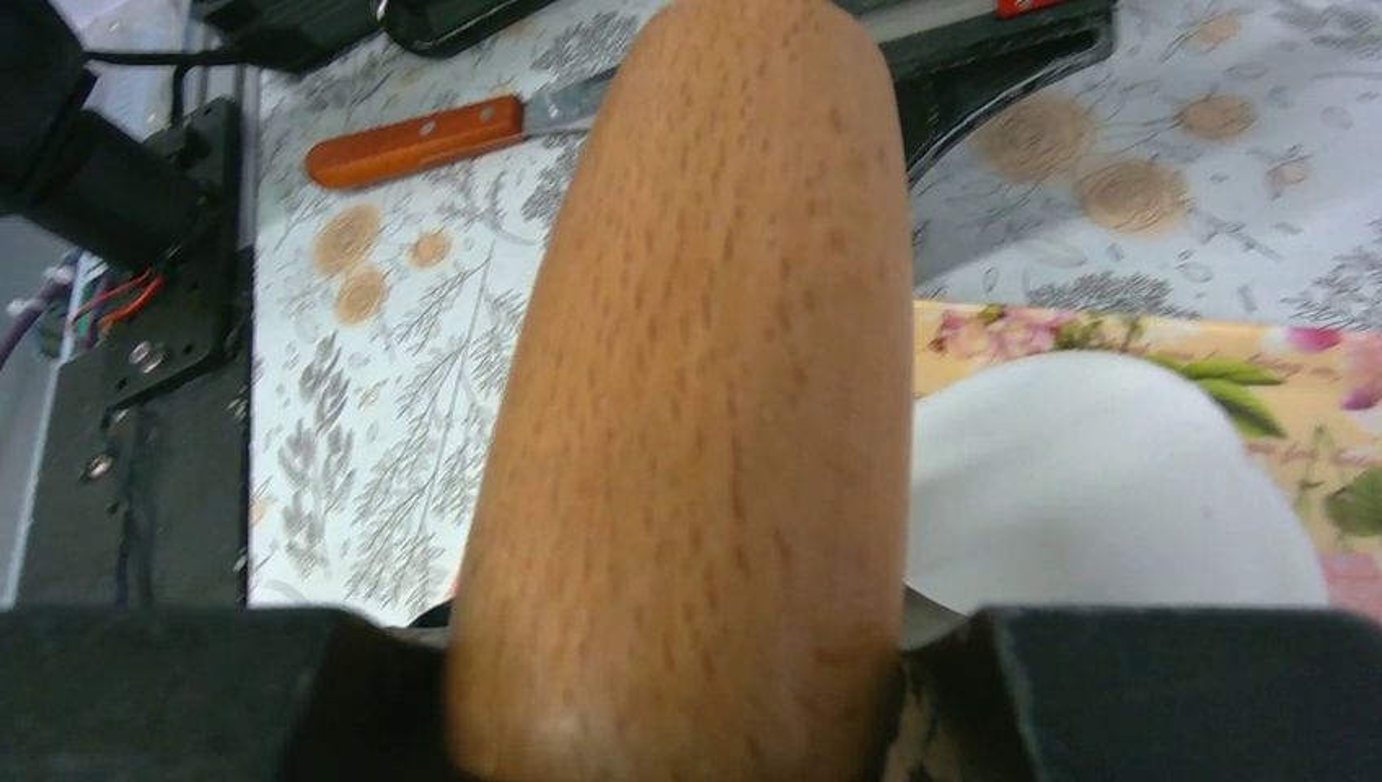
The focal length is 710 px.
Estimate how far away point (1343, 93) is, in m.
0.216
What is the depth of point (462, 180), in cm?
33.2
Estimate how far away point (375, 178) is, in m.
0.344
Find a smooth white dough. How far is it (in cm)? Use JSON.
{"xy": [1095, 497], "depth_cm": 18.2}
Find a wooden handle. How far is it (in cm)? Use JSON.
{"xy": [372, 155], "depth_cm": 33.4}
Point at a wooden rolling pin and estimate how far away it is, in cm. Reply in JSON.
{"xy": [673, 652], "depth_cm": 4.4}
